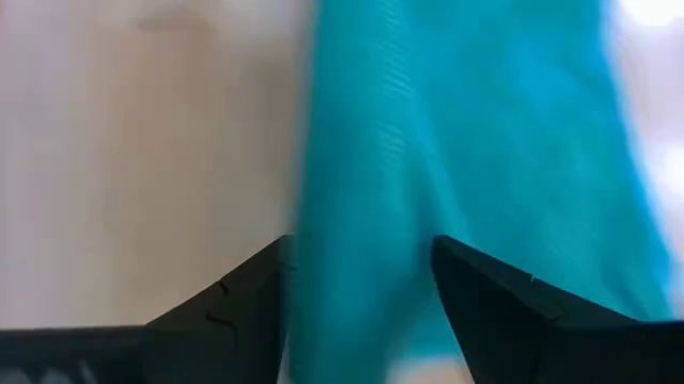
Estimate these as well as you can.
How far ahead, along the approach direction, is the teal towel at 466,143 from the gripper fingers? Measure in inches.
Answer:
That'd be 1.3 in.
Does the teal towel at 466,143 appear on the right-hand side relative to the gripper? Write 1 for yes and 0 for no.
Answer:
1
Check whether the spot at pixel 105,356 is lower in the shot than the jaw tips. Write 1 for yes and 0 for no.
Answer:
1.
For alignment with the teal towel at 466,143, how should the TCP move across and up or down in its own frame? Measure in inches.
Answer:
Go 1.4 in to the right and 1.1 in up.
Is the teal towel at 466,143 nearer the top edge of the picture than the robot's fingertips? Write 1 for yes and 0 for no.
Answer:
1.
